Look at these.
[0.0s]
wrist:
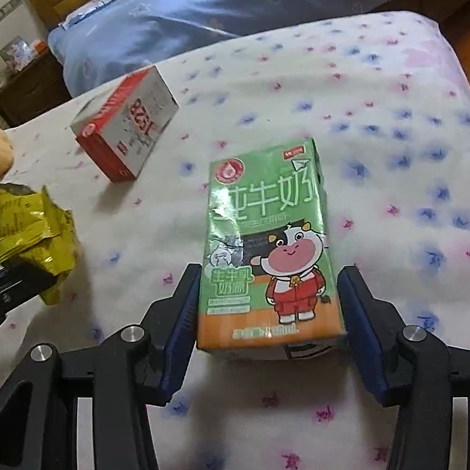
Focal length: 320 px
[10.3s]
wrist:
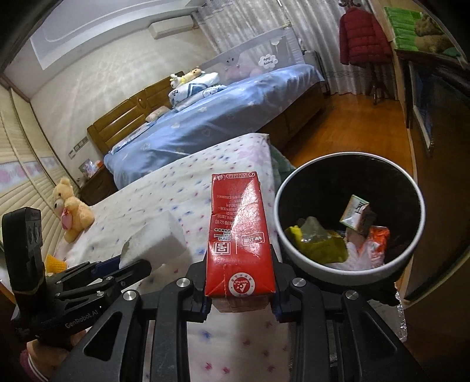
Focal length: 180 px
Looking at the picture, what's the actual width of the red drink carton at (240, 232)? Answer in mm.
~31 mm

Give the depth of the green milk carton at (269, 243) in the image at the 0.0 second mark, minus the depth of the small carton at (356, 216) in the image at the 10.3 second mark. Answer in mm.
-109 mm

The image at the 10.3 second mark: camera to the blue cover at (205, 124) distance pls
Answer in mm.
~652 mm

